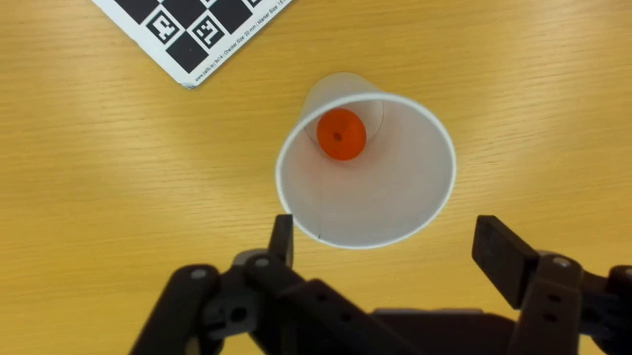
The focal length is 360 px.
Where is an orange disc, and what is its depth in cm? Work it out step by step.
Position in the image: (345, 138)
Edges: (317, 140), (364, 128)
Apparent size = √((364 − 317)² + (140 − 128)²) = 49 px
Physical size ≈ 3.6 cm
Depth = focal length × physical size ÷ apparent size = 360 × 3.6 ÷ 49 = 26.4 cm
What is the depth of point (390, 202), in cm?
21.5
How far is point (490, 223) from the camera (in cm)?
15.1
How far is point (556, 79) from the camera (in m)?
0.271
